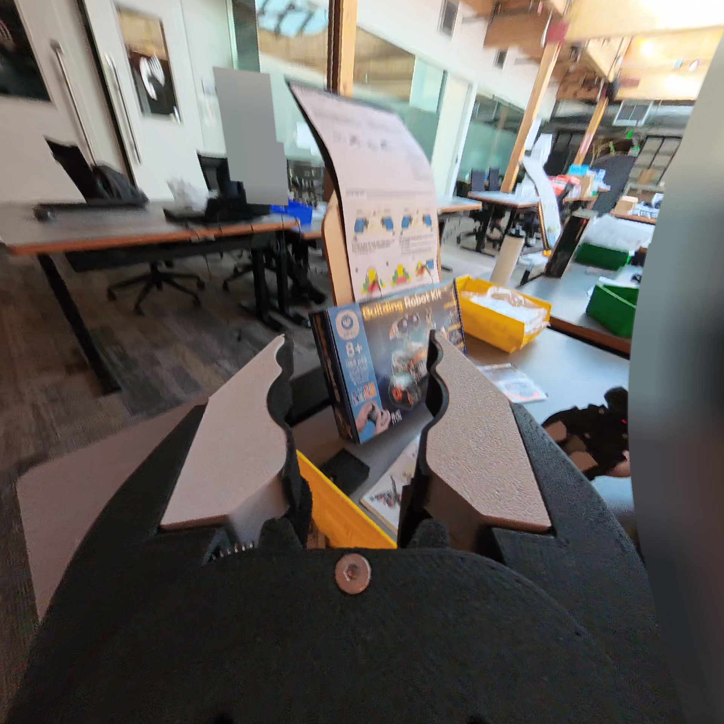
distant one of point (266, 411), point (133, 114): point (133, 114)
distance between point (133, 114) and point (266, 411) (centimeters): 463
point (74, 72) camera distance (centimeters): 275
